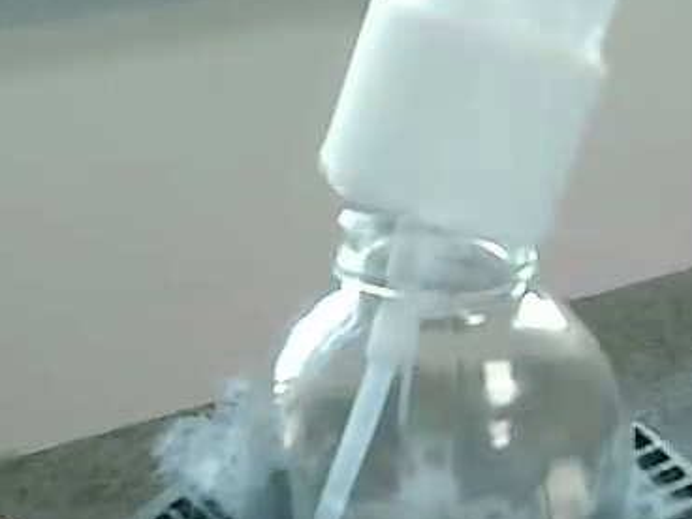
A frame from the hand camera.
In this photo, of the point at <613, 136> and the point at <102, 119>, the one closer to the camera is the point at <102, 119>.
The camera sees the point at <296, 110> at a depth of 46 centimetres.
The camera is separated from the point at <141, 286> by 46 centimetres.
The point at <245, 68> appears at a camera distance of 44 centimetres.
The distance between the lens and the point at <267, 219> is 47 centimetres.
